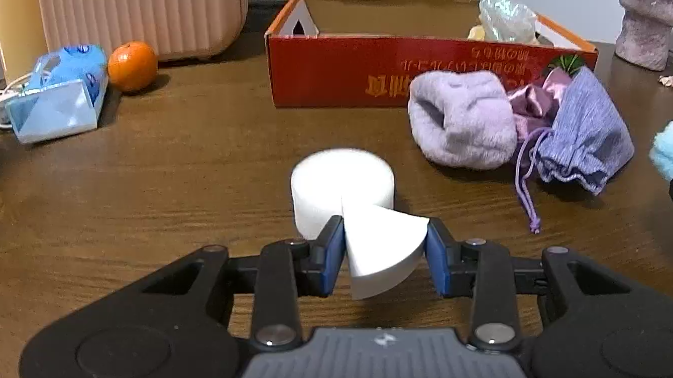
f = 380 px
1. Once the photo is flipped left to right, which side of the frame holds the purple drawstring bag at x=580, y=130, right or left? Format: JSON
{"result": "left"}
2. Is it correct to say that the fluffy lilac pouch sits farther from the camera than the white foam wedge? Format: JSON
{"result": "yes"}
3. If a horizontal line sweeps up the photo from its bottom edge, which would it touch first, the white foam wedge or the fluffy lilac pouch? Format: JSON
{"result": "the white foam wedge"}
